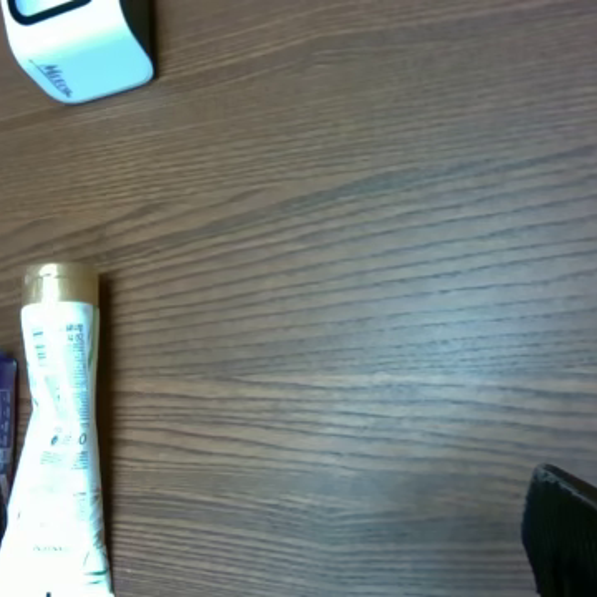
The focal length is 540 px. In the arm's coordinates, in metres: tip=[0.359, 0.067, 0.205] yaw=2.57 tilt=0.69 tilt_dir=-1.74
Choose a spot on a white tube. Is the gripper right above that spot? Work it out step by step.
White tube: pixel (53, 553)
Going straight down, the gripper lands at: (384, 435)
Offset right in the image ~ -0.186 m
Offset up in the image ~ -0.069 m
Image right, in the arm's axes = (cos(yaw), sin(yaw)) = (cos(2.57), sin(2.57)) = (-0.841, 0.541)
Image up, in the arm's axes = (-sin(yaw), cos(yaw)) = (-0.541, -0.841)
Move = offset right * image right + offset up * image up = -0.186 * (-0.841, 0.541) + (-0.069) * (-0.541, -0.841) = (0.194, -0.043) m
New position = tip + move = (0.359, 0.067) + (0.194, -0.043) = (0.553, 0.024) m
Distance to move = sqrt(0.194**2 + (-0.043)**2) = 0.199 m
Lined up (within 0.02 m)? 0.199 >= 0.02, so no
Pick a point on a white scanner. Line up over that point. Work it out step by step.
White scanner: pixel (78, 40)
Going straight down, the gripper lands at: (384, 435)
Offset right in the image ~ -0.181 m
Offset up in the image ~ 0.251 m
Image right, in the arm's axes = (cos(yaw), sin(yaw)) = (cos(2.57), sin(2.57)) = (-0.841, 0.541)
Image up, in the arm's axes = (-sin(yaw), cos(yaw)) = (-0.541, -0.841)
Move = offset right * image right + offset up * image up = -0.181 * (-0.841, 0.541) + 0.251 * (-0.541, -0.841) = (0.016, -0.309) m
New position = tip + move = (0.359, 0.067) + (0.016, -0.309) = (0.375, -0.242) m
Distance to move = sqrt(0.016**2 + (-0.309)**2) = 0.309 m
Lined up to begin with (within 0.02 m)? 0.309 >= 0.02, so no
